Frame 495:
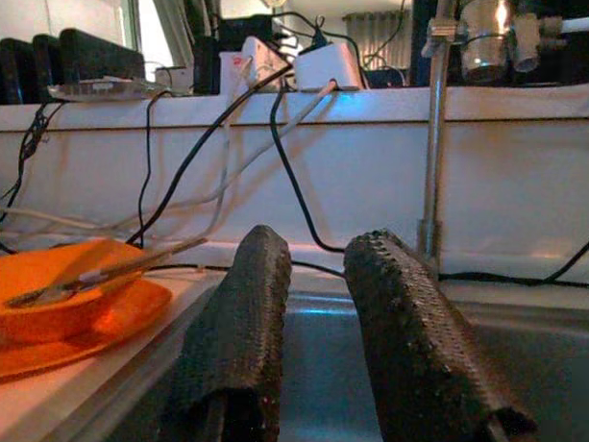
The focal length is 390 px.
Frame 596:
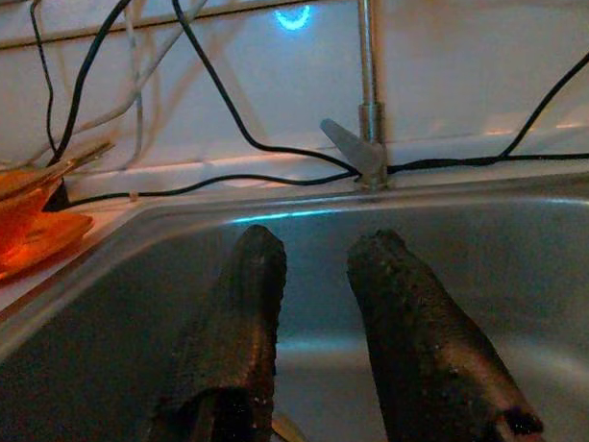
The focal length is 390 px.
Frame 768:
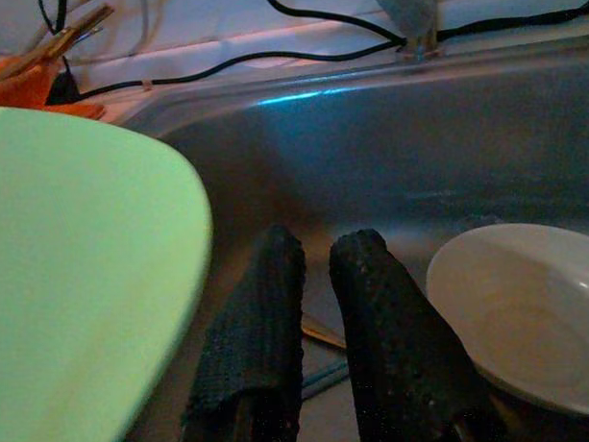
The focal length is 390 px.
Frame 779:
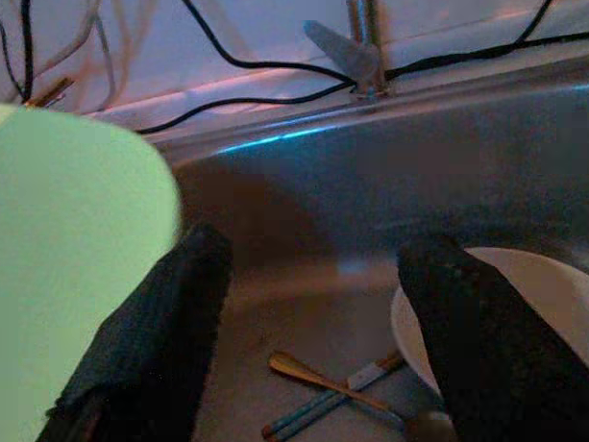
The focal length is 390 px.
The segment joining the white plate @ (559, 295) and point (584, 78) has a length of 17.3 centimeters.
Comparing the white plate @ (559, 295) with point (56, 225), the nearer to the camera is point (56, 225).
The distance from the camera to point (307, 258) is 42.0 centimeters.
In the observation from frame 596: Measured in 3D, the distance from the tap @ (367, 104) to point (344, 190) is 9.5 centimeters.
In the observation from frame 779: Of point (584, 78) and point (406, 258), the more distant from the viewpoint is point (584, 78).
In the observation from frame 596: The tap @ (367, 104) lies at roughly 38.7 centimeters from the camera.
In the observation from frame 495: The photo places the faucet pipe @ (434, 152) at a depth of 40.9 centimeters.
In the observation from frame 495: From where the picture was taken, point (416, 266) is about 8.0 centimeters away.
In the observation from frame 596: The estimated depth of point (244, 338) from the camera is 6.3 centimeters.
